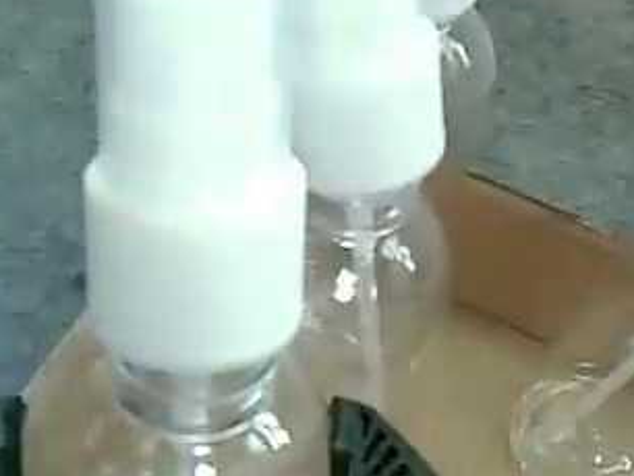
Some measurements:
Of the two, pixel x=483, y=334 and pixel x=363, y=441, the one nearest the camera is pixel x=363, y=441.
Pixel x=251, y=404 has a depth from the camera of 3.9 inches.
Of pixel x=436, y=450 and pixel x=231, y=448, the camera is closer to pixel x=231, y=448.
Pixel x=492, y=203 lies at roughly 8.9 inches from the camera.
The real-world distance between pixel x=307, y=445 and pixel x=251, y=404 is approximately 0.5 inches.
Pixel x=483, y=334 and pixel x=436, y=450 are 1.4 inches apart.
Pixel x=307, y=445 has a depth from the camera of 4.2 inches.
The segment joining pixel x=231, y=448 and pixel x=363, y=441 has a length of 0.7 inches.
